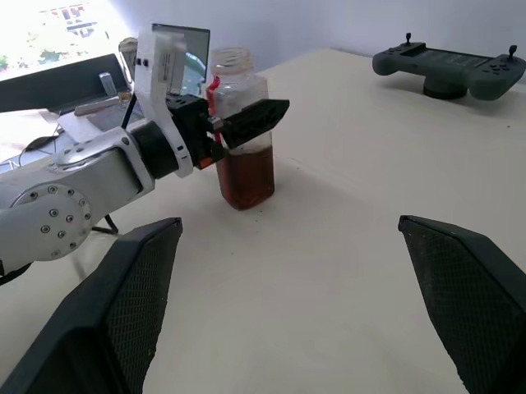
1. Quick one: is the dark drink seen at <245, 174> under 4.7 cm wide? True or false?
false
